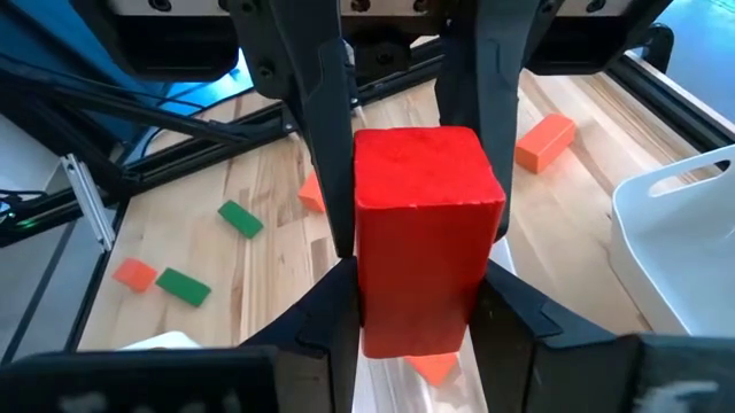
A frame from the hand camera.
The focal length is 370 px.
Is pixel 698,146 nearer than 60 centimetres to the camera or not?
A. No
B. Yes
B
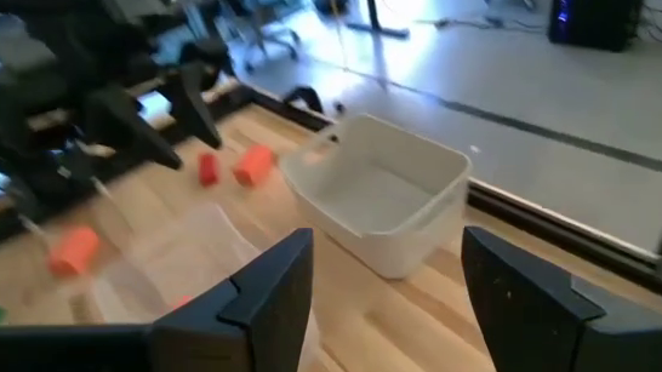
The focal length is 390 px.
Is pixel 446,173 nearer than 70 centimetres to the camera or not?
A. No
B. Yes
B
